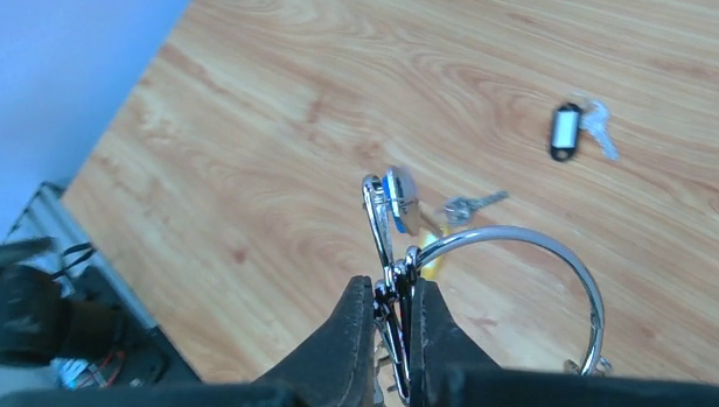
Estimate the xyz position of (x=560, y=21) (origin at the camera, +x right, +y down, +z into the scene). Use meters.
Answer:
(0.171, -0.154, 0.420)

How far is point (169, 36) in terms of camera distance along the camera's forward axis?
71.6cm

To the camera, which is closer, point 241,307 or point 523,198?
point 523,198

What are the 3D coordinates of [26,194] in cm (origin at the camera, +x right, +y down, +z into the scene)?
(-47.7, -1.2, 75.0)

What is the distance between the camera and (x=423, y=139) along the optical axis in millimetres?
450

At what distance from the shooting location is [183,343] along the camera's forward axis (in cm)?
51.4

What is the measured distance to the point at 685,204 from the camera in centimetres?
32.5

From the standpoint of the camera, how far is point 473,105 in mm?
436

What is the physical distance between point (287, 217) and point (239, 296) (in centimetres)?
9.1

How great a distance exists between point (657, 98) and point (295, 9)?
408mm

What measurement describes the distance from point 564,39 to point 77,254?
24.13 inches

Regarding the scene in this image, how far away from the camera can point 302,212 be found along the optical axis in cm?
49.2

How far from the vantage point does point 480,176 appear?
0.409 metres

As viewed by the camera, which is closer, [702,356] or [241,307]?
[702,356]

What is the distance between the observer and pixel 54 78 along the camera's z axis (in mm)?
699

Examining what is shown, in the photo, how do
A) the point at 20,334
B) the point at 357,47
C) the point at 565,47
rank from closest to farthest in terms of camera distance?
the point at 565,47
the point at 20,334
the point at 357,47

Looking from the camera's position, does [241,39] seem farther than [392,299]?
Yes

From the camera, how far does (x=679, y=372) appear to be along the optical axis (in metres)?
0.294

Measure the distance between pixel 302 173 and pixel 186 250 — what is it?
0.538 feet

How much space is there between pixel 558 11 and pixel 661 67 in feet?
0.338

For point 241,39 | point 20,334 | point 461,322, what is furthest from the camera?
point 241,39

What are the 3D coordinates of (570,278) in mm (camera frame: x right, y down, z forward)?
(151, 53, 347)

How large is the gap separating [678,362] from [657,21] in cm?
25.6
